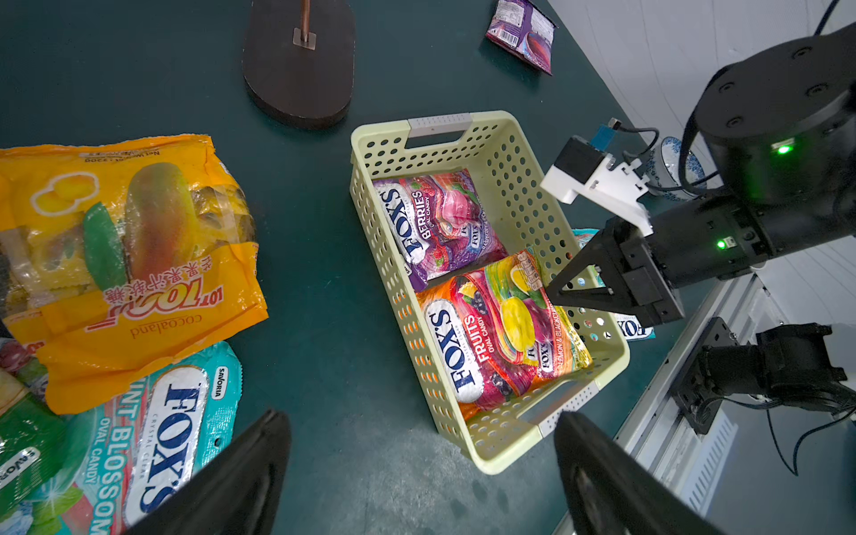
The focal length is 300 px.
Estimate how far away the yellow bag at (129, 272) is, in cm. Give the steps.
Physical size ≈ 16.4 cm
Edges: (116, 144), (140, 378)
Size in the image = √((140 - 116)² + (378 - 144)²) = 235 px
Depth = focal length × physical size / size in the image = 300 × 16.4 / 235 = 20.9 cm
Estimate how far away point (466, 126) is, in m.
0.317
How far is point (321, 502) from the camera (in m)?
0.247
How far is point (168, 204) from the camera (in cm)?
22.0
